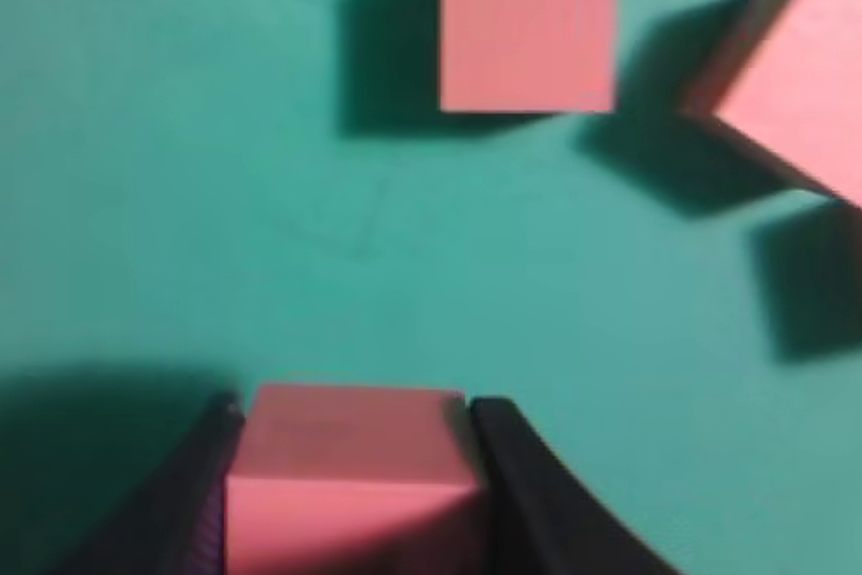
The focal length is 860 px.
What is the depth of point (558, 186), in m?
0.188
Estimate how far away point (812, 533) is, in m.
0.196
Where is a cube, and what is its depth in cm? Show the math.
Pixel: (528, 0)
Opposite edges: (441, 23), (616, 23)
Apparent span = 616 − 441 = 175 px
Real span ≈ 3.1 cm
Distance from the camera = focal length × real span / apparent span = 860 × 3.1 / 175 = 15.2 cm
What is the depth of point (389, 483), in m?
0.096
